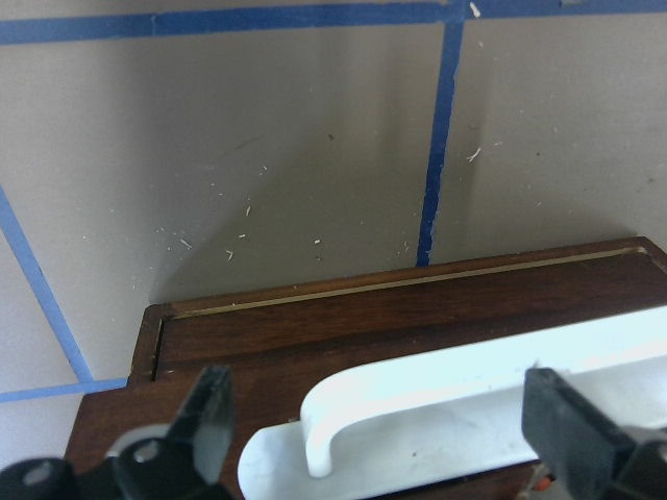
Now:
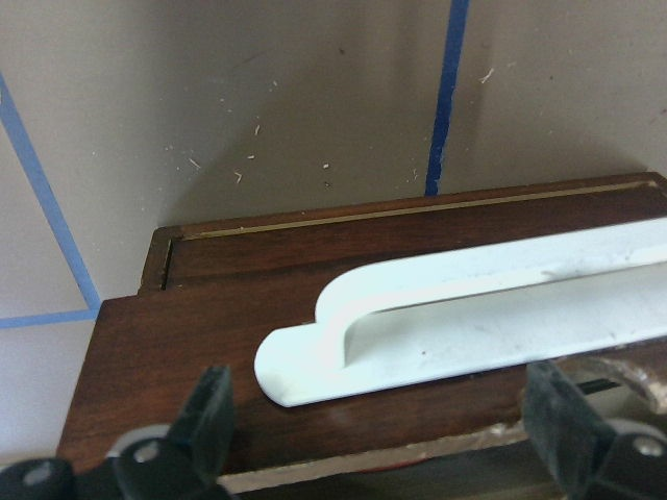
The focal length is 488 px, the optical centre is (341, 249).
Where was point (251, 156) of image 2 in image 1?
[243, 235]
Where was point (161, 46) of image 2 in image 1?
[151, 137]
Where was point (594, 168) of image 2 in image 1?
[584, 235]
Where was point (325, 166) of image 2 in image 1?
[316, 241]
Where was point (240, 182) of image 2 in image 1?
[231, 259]
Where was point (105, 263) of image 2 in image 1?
[96, 338]
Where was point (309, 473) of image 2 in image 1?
out of view
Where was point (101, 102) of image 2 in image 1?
[92, 190]
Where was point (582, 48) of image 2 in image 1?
[567, 126]
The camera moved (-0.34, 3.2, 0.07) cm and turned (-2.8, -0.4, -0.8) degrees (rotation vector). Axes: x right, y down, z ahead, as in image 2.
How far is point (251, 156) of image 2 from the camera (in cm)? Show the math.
Match in image 1: (243, 235)
Lens distortion: small
Corrected for the turn = (243, 235) rotated by (2.8, 0.4, 0.8) degrees = (247, 210)
Disparity in y = 210 - 156 = 54 px
Pixels from centre = 210 - 249 = -39 px
Depth = (focal length * move down - pixels from centre * move ahead) / disparity = (488 * 3.2 - (-39) * 0.07) / 54 = (1561.6 - (-2.73)) / 54 = 1564.33 / 54 = 29.0 cm
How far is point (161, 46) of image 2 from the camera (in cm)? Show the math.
Match in image 1: (151, 137)
Lens distortion: small
Corrected for the turn = (151, 137) rotated by (2.8, 0.4, 0.8) degrees = (154, 109)
Disparity in y = 109 - 46 = 63 px
Pixels from centre = 109 - 249 = -140 px
Depth = (focal length * move down - pixels from centre * move ahead) / disparity = (488 * 3.2 - (-140) * 0.07) / 63 = (1561.6 - (-9.8)) / 63 = 1571.4 / 63 = 24.9 cm
